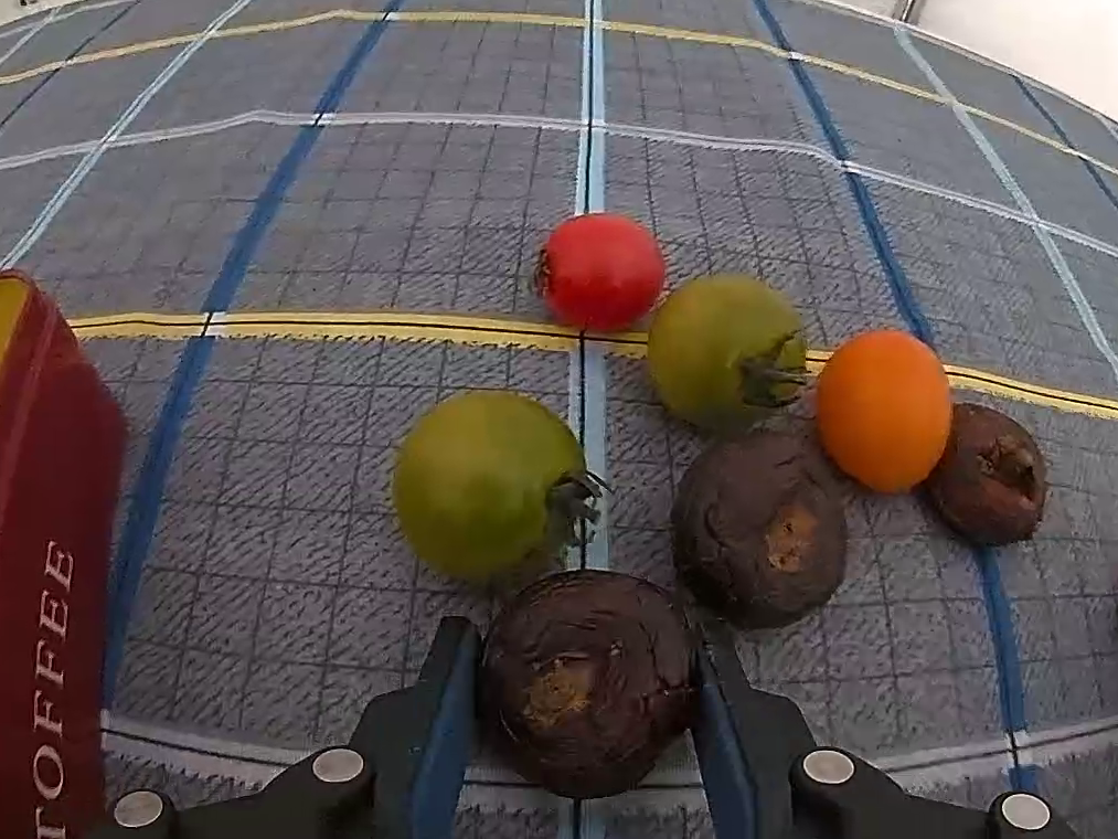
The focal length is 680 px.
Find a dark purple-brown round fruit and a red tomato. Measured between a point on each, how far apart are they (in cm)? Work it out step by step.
Dark purple-brown round fruit: at (585, 687), depth ≈ 10.1 cm
Red tomato: at (597, 278), depth ≈ 15.6 cm
Difference in the image plane ≈ 7.8 cm
Depth difference = 15.6 − 10.1 = 5.5 cm
Distance = √(difference in the image plane² + depth difference²) = √(7.8² + 5.5²) = 9.5 cm
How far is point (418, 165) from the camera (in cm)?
20.7
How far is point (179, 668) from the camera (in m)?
0.118
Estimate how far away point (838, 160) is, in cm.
23.9
